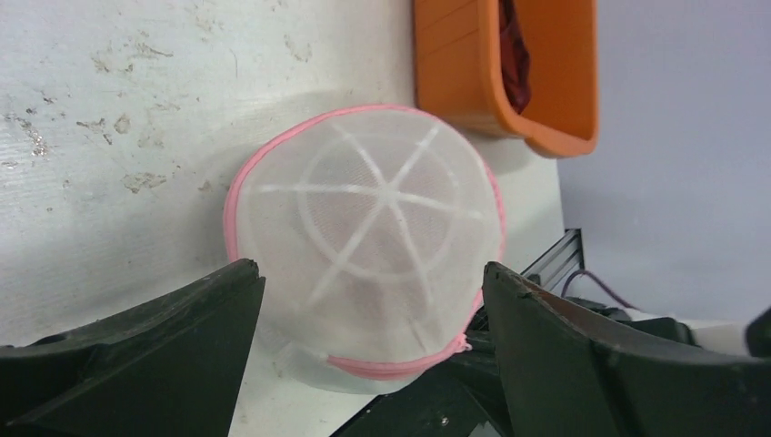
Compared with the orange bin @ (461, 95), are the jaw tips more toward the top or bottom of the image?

Bottom.

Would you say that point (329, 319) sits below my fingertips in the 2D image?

Yes.

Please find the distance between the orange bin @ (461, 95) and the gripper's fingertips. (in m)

0.245 metres.

